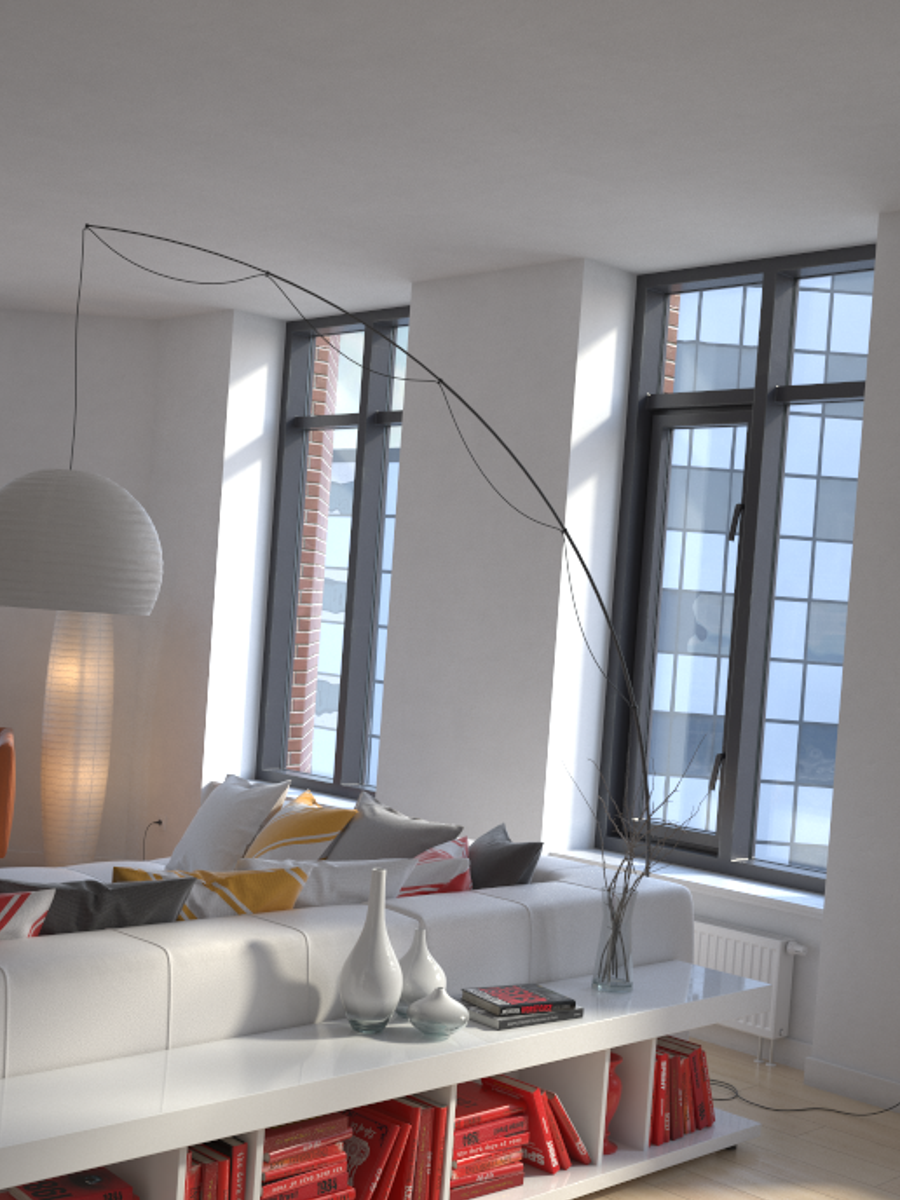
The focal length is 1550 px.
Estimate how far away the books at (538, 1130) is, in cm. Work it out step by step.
Opposite edges: (497, 1076), (555, 1173)
Actual span ~ 30.0 cm
Span in pixels = sqrt((555 - 497)**2 + (1173 - 1076)**2) = 113 px
Depth = focal length * actual span / span in pixels = 1550 * 30.0 / 113 = 411.5 cm
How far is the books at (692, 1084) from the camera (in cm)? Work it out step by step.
Opposite edges: (668, 1035), (683, 1135)
Actual span ~ 29.9 cm
Span in pixels = sqrt((683 - 668)**2 + (1135 - 1035)**2) = 101 px
Depth = focal length * actual span / span in pixels = 1550 * 29.9 / 101 = 458.9 cm
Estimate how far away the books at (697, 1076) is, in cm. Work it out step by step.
Opposite edges: (669, 1035), (710, 1126)
Actual span ~ 29.6 cm
Span in pixels = sqrt((710 - 669)**2 + (1126 - 1035)**2) = 100 px
Depth = focal length * actual span / span in pixels = 1550 * 29.6 / 100 = 458.8 cm
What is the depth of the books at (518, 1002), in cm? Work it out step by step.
Opposite edges: (461, 1001), (574, 999)
Actual span ~ 29.6 cm
Span in pixels = sqrt((574 - 461)**2 + (1001 - 999)**2) = 113 px
Depth = focal length * actual span / span in pixels = 1550 * 29.6 / 113 = 406.0 cm
